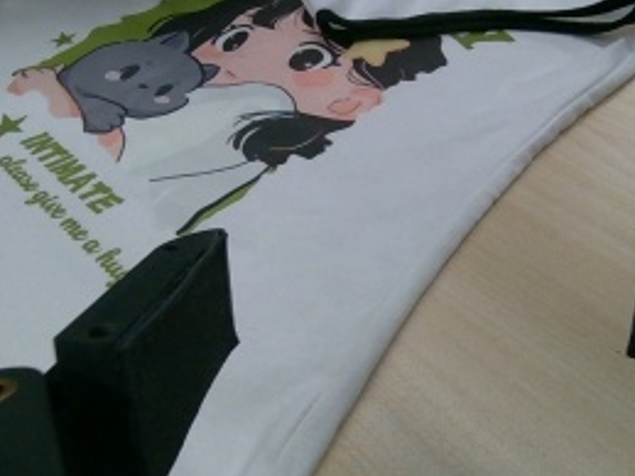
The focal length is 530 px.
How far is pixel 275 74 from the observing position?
0.265 meters

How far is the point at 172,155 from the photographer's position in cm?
23.5

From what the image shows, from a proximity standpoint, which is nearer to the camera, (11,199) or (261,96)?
(11,199)

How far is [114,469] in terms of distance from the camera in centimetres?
7.2

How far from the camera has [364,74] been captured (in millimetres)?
258

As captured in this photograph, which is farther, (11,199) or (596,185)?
(11,199)

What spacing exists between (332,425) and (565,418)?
7.0 cm

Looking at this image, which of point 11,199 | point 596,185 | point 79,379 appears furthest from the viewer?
point 11,199

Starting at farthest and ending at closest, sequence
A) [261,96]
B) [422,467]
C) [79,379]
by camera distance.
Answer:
[261,96]
[422,467]
[79,379]

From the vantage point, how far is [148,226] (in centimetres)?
21.3

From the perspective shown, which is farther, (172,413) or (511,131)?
(511,131)

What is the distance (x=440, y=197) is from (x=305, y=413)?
96 mm

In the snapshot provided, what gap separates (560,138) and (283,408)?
0.164 metres

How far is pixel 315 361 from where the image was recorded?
171 millimetres

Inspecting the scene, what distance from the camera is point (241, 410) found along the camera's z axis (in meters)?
0.165

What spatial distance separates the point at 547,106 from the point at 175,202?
16.6 cm

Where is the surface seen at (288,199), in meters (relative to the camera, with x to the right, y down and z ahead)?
(-0.011, -0.015, 0.214)

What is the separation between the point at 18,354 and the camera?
0.606ft

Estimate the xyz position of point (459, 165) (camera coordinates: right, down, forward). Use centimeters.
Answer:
(5.9, -3.0, 21.4)

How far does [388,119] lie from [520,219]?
76 millimetres

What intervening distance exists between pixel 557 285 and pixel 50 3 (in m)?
0.317

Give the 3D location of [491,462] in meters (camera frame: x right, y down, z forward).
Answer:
(0.050, 0.064, 0.149)

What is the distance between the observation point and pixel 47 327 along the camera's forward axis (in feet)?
0.621
